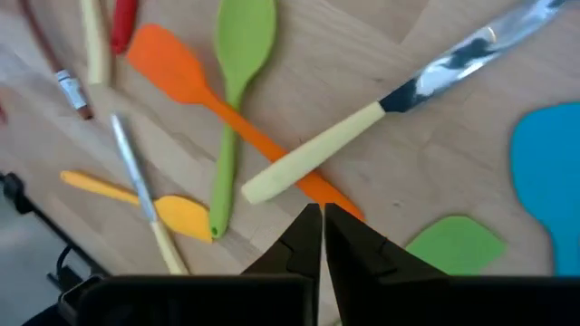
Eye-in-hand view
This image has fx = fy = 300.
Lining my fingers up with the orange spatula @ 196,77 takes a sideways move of 7.5cm left.
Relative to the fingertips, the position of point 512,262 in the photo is lower.
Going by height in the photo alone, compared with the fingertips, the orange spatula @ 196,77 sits higher.
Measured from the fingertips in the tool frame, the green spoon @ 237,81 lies 4.7cm left, 3.8cm up and 11.1cm forward.
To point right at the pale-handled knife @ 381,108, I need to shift 4.0cm right and 2.7cm up.
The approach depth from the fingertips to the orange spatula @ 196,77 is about 11.2cm.
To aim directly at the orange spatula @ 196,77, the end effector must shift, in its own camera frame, up.
